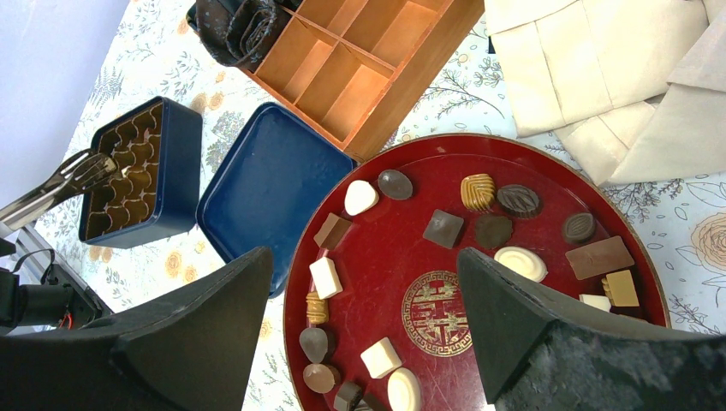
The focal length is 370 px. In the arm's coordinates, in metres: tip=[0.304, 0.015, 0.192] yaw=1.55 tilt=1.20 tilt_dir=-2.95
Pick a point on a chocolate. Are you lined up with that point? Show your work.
Chocolate: at (518, 200)
Going straight down, the gripper lands at: (472, 284)
Gap right in the image ≈ 0.044 m
Gap up in the image ≈ 0.061 m
Image right, in the arm's axes = (cos(yaw), sin(yaw)) = (cos(1.55), sin(1.55)) = (0.021, 1.000)
Image up, in the arm's axes = (-sin(yaw), cos(yaw)) = (-1.000, 0.021)
Move = gap right * image right + gap up * image up = 0.044 * (0.021, 1.000) + 0.061 * (-1.000, 0.021) = (-0.060, 0.045) m
New position = tip + move = (0.304, 0.015) + (-0.060, 0.045) = (0.244, 0.060) m
Length of the move = sqrt((-0.060)^2 + 0.045^2) = 0.075 m
Lined up (within 0.02 m)? 0.075 >= 0.02, so no
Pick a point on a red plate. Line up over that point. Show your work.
Red plate: at (396, 303)
Going straight down, the gripper lands at: (472, 284)
Gap right in the image ≈ -0.069 m
Gap up in the image ≈ -0.014 m
Image right, in the arm's axes = (cos(yaw), sin(yaw)) = (cos(1.55), sin(1.55)) = (0.021, 1.000)
Image up, in the arm's axes = (-sin(yaw), cos(yaw)) = (-1.000, 0.021)
Move = gap right * image right + gap up * image up = -0.069 * (0.021, 1.000) + (-0.014) * (-1.000, 0.021) = (0.013, -0.069) m
New position = tip + move = (0.304, 0.015) + (0.013, -0.069) = (0.317, -0.054) m
Length of the move = sqrt(0.013^2 + (-0.069)^2) = 0.070 m
Already lined up (within 0.02 m)? 0.070 >= 0.02, so no
